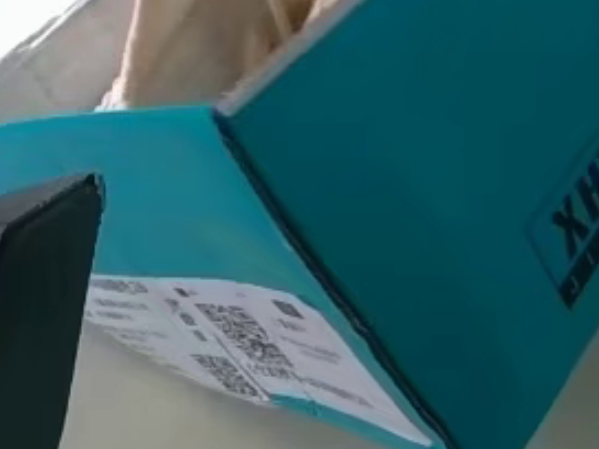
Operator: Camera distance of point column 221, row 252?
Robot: 5.2 inches
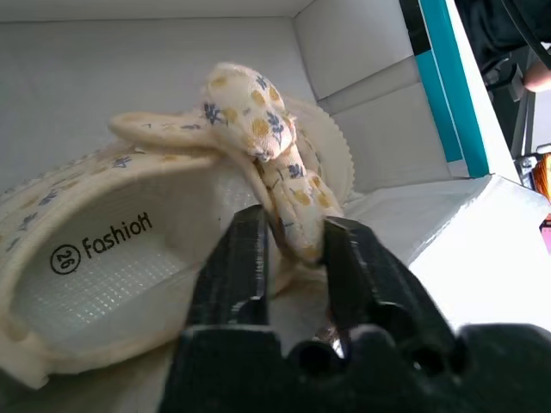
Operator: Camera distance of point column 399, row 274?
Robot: 2.9 inches
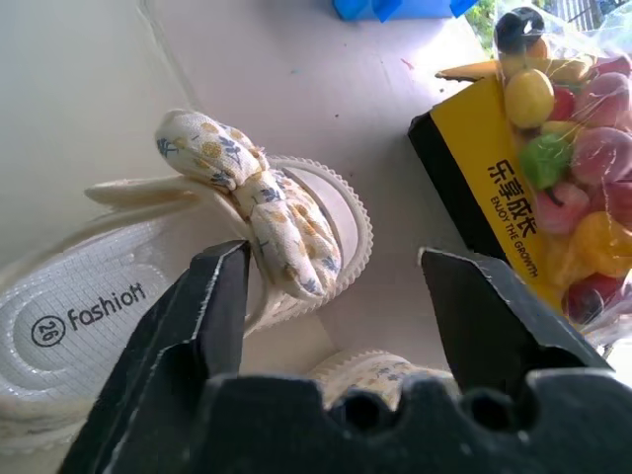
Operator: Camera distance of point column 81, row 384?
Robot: 4.8 inches
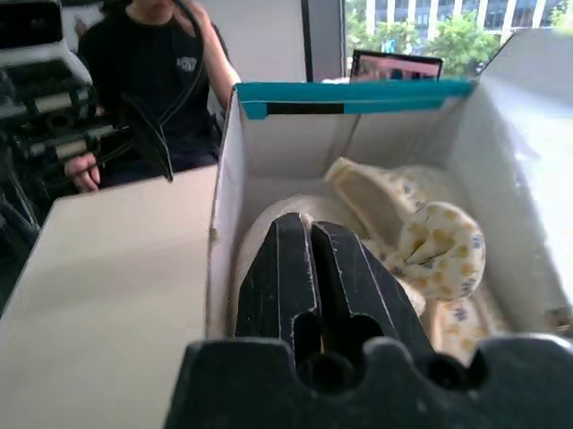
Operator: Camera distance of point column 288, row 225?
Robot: 3.4 inches
